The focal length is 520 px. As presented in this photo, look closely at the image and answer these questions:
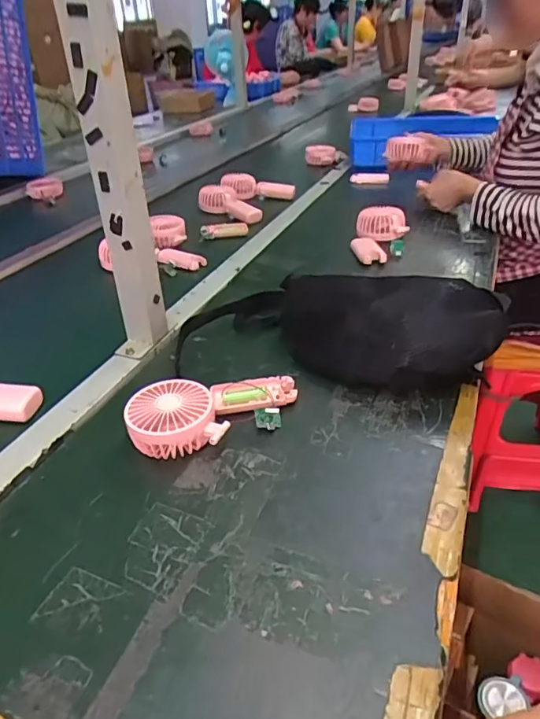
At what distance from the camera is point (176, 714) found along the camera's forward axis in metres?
0.324

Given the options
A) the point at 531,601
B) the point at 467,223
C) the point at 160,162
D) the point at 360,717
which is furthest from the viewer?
the point at 160,162

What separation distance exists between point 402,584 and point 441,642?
0.047 m

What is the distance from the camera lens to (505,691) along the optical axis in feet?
2.331

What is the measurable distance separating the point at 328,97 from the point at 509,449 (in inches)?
72.94

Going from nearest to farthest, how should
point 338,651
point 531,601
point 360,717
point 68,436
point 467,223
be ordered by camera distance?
point 360,717
point 338,651
point 68,436
point 531,601
point 467,223

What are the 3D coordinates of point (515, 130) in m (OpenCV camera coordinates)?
(0.466, -0.433, 0.991)

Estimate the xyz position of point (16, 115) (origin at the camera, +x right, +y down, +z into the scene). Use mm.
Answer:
(-594, -574, 1228)

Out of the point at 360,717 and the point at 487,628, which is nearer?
the point at 360,717

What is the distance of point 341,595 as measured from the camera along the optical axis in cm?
38.7

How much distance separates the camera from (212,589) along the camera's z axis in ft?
1.303

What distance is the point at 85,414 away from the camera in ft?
1.876

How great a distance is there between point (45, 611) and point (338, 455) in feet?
0.916

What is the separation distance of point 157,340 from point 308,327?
19.8cm

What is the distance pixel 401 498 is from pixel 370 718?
0.181m

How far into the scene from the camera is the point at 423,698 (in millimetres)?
327

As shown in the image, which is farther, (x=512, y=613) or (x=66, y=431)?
(x=512, y=613)

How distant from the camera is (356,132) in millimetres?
1332

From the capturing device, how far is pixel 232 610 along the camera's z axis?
0.383 m

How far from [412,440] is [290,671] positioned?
0.250 m

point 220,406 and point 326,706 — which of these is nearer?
point 326,706

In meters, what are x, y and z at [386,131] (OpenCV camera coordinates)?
(0.315, -0.618, 1.419)

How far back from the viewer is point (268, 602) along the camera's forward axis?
0.386 meters
